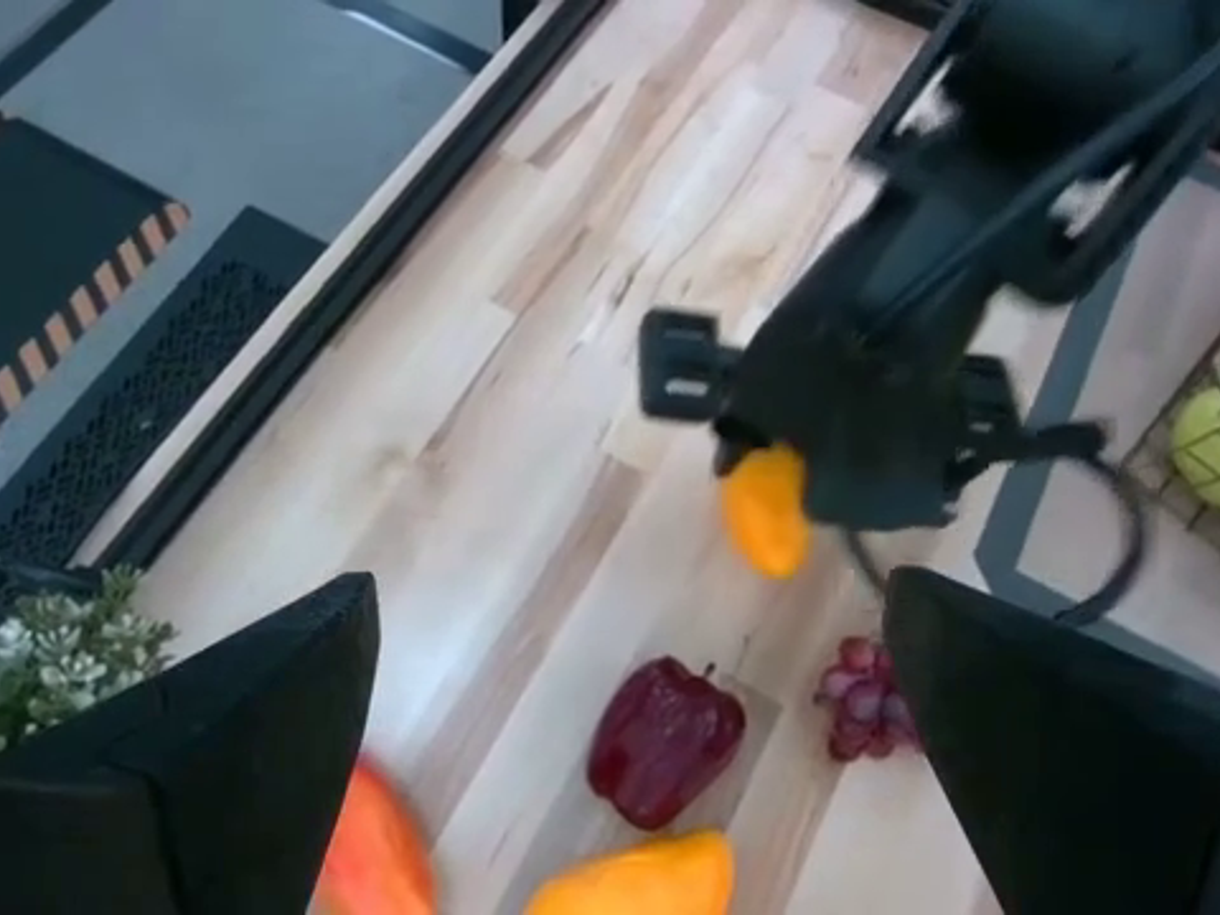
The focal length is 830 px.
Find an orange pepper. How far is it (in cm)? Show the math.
Location: (664, 878)
Edges: (568, 873), (733, 873)
Size in the image = 733 - 568 = 165 px
Physical size: about 8.2 cm
Depth = focal length * physical size / size in the image = 830 * 8.2 / 165 = 41.2 cm
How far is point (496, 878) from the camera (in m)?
0.431
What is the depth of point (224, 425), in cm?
51.0
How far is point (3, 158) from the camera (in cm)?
168.9
